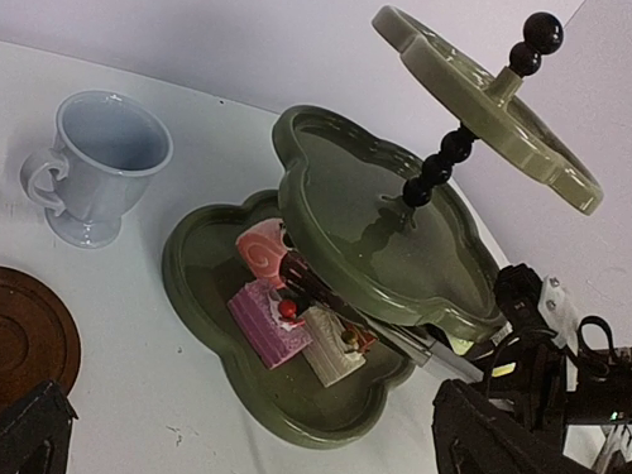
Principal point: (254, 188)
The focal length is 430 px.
Assuming camera axes x forward, y right, z up, what's the position vector of the purple cake with respect to the gripper fingertips, in cm? [22.0, 1.6, -6.2]
Give the coordinates of the pale mug relative to where the fingertips meet when the gripper is closed, in cm, camera axes x forward, y right, z up. [22.9, -11.1, 8.8]
